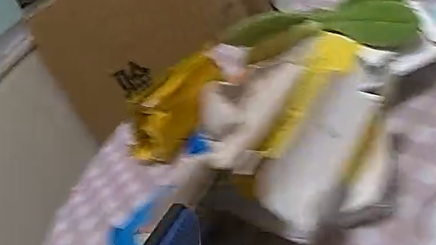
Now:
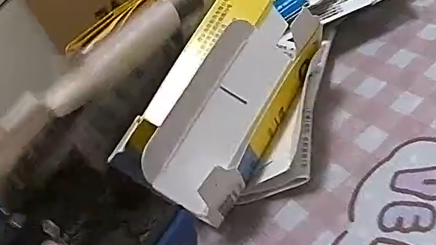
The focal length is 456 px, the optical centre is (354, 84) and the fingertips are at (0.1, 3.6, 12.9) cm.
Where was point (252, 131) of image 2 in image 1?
[346, 168]
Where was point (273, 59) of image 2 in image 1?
[361, 111]
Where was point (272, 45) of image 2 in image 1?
[358, 94]
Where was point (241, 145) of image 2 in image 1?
[338, 179]
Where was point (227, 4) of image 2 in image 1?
[321, 59]
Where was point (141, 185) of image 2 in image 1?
[235, 220]
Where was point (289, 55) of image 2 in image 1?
[370, 104]
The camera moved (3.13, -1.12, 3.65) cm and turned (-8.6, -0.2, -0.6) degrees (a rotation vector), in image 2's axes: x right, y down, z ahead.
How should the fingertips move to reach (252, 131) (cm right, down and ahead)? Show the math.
In image 1: (346, 168)
Lens distortion: small
With the camera's turn undone = (346, 168) rotated by (8.6, 0.2, 0.6) degrees = (347, 99)
Shift in x = 347 - 252 = 95 px
Pixels from centre = 347 - 354 = -7 px
Depth = (focal length · move right - pixels from centre · move ahead) / shift = (456 · 3.13 - (-7) · 3.65) / 95 = (1427.28 - (-25.55)) / 95 = 1452.83 / 95 = 15.3 cm
Right of the camera = (x - centre x) · depth / focal length = (252 - 354) · 15.3 / 456 = -3.4 cm
Down from the camera = (y - centre y) · depth / focal length = (131 - 84) · 15.3 / 456 = 1.6 cm
Offset = (right, down, depth) - fingertips = (-3.4, 1.6, 15.3) - (0.1, 3.6, 12.9) = (-3.5, -2.0, 2.4) cm
If I closed now, would that point be between the fingertips? no
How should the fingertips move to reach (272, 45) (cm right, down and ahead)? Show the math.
In image 1: (358, 94)
Lens distortion: small
With the camera's turn undone = (358, 94) rotated by (8.6, 0.2, 0.6) degrees = (360, 25)
Shift in x = 360 - 272 = 88 px
Pixels from centre = 360 - 354 = 6 px
Depth = (focal length · move right - pixels from centre · move ahead) / shift = (456 · 3.13 - 6 · 3.65) / 88 = (1427.28 - 21.9) / 88 = 1405.38 / 88 = 16.0 cm
Right of the camera = (x - centre x) · depth / focal length = (272 - 354) · 16.0 / 456 = -2.9 cm
Down from the camera = (y - centre y) · depth / focal length = (45 - 84) · 16.0 / 456 = -1.4 cm
Offset = (right, down, depth) - fingertips = (-2.9, -1.4, 16.0) - (0.1, 3.6, 12.9) = (-3.0, -5.0, 3.1) cm
If I closed now, would that point be between the fingertips? no
